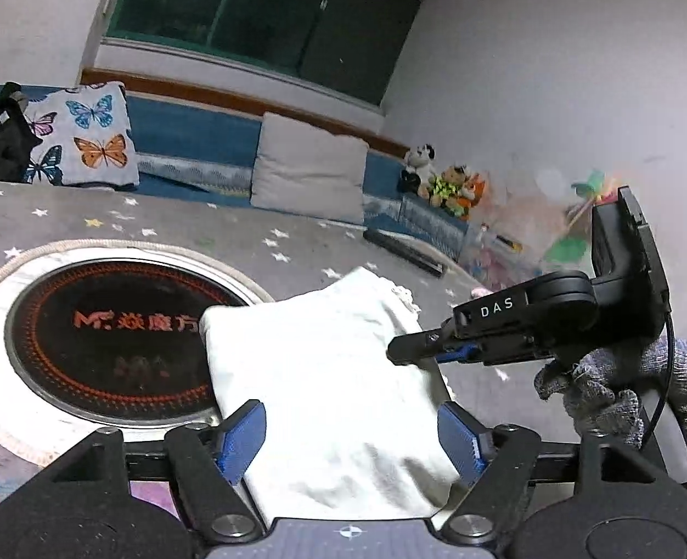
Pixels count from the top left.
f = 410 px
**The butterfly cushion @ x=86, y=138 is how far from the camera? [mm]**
1289 mm

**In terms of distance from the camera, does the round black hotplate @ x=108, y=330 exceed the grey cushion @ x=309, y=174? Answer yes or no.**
no

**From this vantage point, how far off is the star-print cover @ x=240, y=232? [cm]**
56.6 cm

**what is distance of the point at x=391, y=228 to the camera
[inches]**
85.1 in

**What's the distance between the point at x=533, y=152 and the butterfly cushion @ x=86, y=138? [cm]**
198.8 cm

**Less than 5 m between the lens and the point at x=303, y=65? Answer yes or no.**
yes

